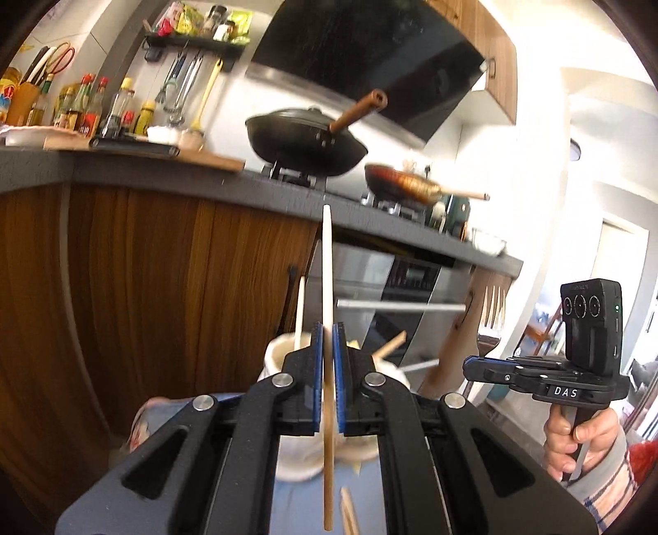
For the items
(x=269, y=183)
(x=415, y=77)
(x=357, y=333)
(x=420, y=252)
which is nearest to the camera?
(x=269, y=183)

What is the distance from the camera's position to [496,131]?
1013mm

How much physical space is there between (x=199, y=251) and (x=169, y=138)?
276 mm

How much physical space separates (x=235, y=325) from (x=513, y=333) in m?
1.195

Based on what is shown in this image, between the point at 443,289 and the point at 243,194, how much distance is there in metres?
0.615

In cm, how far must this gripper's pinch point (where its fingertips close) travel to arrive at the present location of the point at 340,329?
1.7

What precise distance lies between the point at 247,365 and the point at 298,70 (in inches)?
37.70

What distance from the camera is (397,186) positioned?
788 millimetres

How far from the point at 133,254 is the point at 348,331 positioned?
47.9cm

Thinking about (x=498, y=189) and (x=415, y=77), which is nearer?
(x=415, y=77)

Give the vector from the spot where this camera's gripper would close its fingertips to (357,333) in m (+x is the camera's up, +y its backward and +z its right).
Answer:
(-0.121, -0.470, 0.077)

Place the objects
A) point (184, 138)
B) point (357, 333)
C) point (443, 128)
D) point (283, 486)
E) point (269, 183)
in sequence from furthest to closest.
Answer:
point (443, 128)
point (357, 333)
point (184, 138)
point (269, 183)
point (283, 486)

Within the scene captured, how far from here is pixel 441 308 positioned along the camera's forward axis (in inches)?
25.64

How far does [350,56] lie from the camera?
27.02 inches

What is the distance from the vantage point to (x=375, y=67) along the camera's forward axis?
2.406ft

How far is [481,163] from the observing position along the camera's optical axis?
1124 millimetres

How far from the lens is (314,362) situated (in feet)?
0.302

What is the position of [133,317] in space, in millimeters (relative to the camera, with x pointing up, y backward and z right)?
(-86, -355, -349)

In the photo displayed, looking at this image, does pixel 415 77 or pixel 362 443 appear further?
pixel 415 77

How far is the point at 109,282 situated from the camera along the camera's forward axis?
316mm

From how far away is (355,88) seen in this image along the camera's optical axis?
0.809 m

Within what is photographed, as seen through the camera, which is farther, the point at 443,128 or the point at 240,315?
the point at 443,128

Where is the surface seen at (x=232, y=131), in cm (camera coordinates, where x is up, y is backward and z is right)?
(50.9, -78.7, -34.3)

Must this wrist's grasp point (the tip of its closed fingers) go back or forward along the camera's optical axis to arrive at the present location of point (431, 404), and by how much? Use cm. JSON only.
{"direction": "back", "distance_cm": 6.0}

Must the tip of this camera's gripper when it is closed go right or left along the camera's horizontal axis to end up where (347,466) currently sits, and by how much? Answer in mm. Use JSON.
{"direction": "right", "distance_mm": 26}

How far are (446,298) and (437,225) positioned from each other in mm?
498

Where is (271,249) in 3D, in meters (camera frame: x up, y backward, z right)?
(0.036, -0.433, -0.095)
